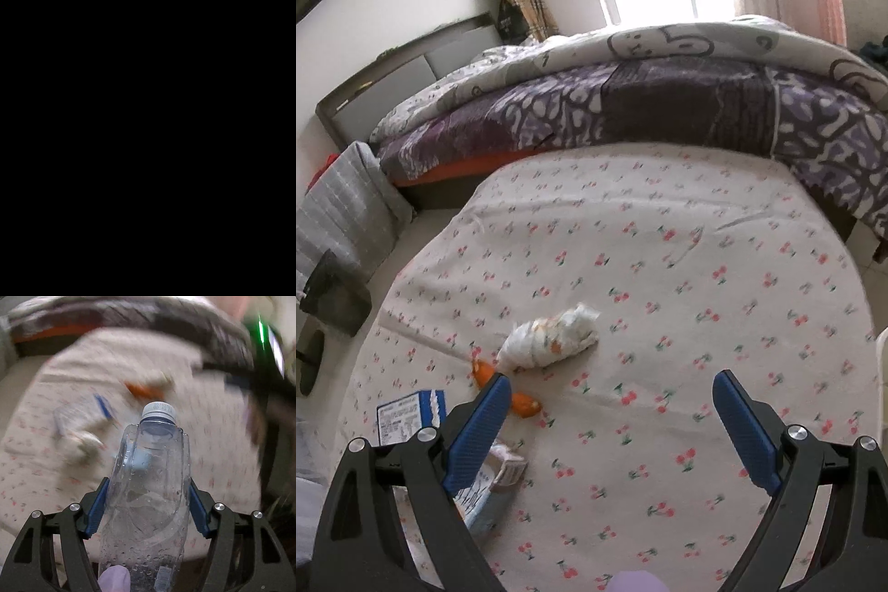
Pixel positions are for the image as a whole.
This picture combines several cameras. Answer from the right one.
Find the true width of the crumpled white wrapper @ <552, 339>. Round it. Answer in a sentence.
The width of the crumpled white wrapper @ <552, 339> is 4 cm.

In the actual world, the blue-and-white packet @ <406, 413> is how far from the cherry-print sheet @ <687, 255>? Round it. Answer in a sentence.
The straight-line distance between the blue-and-white packet @ <406, 413> and the cherry-print sheet @ <687, 255> is 31 cm.

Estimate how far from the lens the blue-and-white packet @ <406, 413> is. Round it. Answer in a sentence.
Seen from the camera, the blue-and-white packet @ <406, 413> lies at a depth of 21 cm.

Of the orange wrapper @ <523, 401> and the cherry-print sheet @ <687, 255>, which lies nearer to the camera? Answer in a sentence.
Of the orange wrapper @ <523, 401> and the cherry-print sheet @ <687, 255>, the lower depth value goes to the orange wrapper.

